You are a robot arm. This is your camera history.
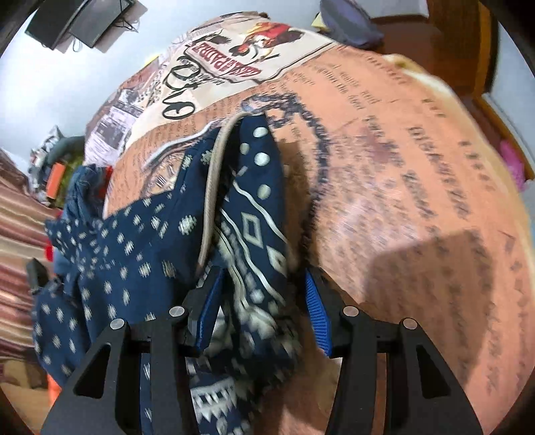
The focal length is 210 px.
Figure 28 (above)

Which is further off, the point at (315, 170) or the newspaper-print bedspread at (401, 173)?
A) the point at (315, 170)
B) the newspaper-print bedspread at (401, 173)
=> A
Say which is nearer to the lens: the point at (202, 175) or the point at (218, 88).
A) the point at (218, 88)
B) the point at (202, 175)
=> B
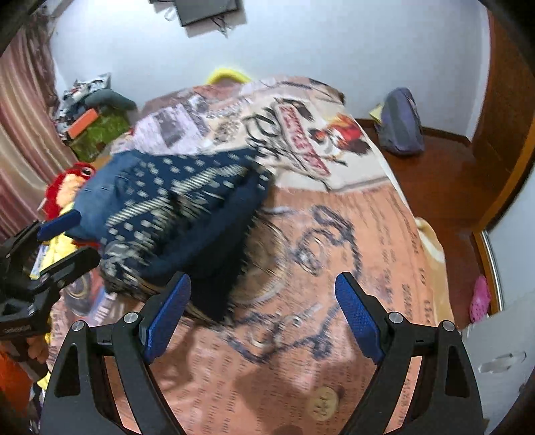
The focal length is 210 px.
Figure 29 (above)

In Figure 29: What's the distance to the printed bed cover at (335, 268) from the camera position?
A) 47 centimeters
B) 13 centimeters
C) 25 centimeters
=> C
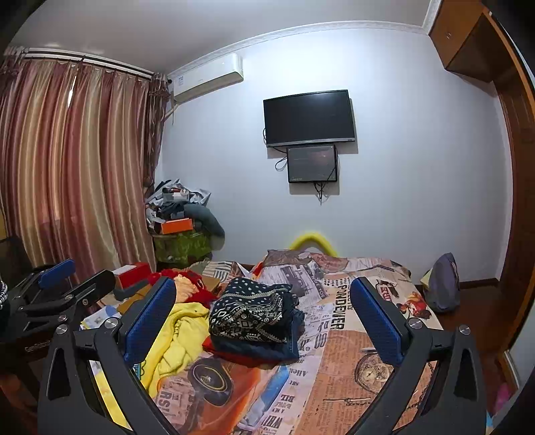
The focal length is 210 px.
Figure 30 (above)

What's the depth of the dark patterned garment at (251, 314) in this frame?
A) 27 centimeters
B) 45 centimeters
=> B
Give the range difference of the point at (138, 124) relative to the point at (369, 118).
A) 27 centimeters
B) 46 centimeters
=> B
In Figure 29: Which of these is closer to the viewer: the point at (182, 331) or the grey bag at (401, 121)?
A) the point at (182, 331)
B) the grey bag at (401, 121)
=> A
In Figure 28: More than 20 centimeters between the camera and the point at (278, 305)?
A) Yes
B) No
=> B
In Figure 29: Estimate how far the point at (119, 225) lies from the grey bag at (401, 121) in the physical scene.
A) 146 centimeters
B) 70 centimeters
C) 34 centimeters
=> A
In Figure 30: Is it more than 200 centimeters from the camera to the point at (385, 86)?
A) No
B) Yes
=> A
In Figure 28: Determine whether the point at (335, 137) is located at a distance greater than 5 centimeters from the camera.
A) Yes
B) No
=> A
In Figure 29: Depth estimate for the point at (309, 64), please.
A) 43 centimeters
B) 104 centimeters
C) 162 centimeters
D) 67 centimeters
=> B
